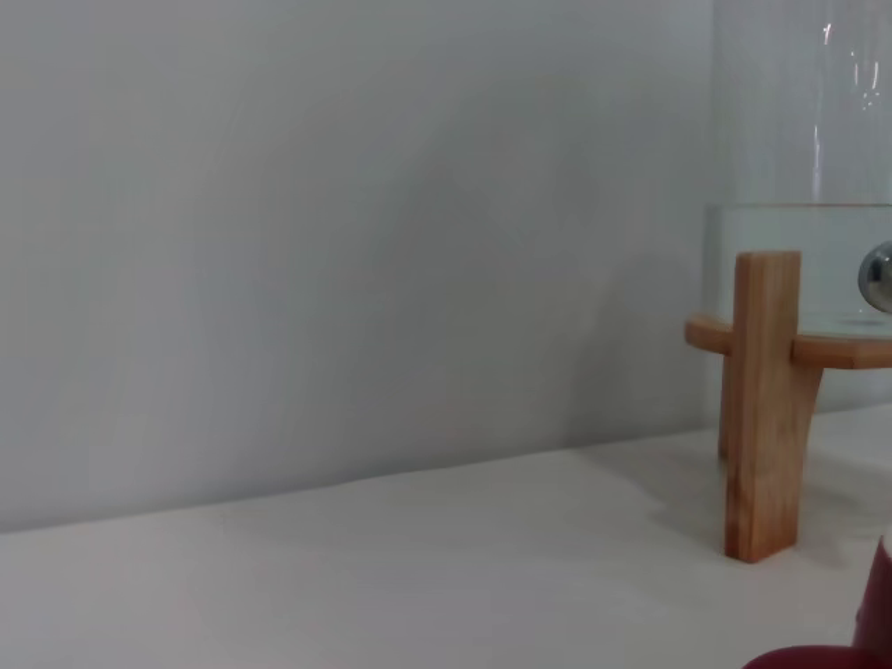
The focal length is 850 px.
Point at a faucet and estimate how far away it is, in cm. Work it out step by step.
Location: (878, 279)
Opposite edges: (874, 248), (874, 307)
Span in the image = 307 - 248 = 59 px
True span: about 2.6 cm
Distance = focal length * true span / span in the image = 850 * 2.6 / 59 = 37.5 cm
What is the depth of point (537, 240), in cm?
53.7
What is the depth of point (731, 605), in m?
0.344
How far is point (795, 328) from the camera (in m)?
0.388
